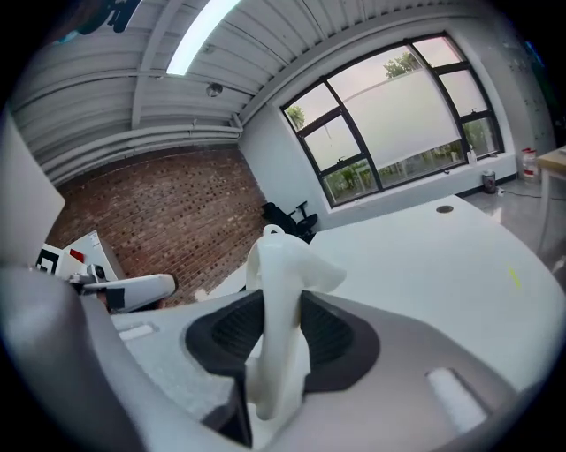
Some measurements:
Prompt: Estimate the real-world distance between pixel 341,208 and pixel 255,205.
Response: 1.60 m

Prompt: Is pixel 246,234 or pixel 363,282 the nearer one?
Response: Pixel 363,282

Prompt: depth from camera for pixel 267,131
Response: 2.15 m

Prompt: camera to pixel 255,205 distance pls
Response: 2.54 m

